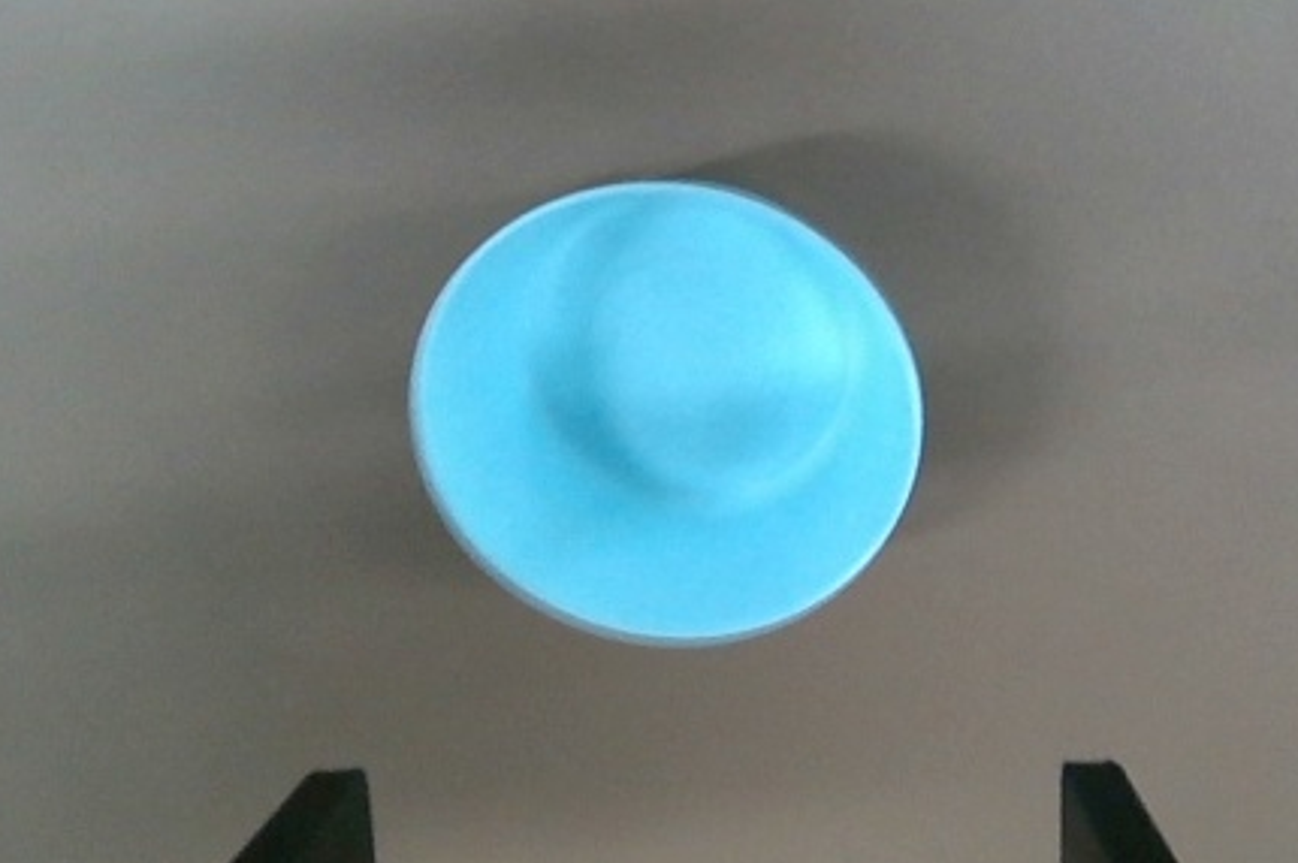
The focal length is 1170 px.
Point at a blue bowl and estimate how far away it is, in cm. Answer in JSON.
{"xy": [671, 390], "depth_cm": 32.9}
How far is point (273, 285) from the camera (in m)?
0.326
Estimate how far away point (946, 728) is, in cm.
37.9
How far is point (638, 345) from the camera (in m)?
0.324
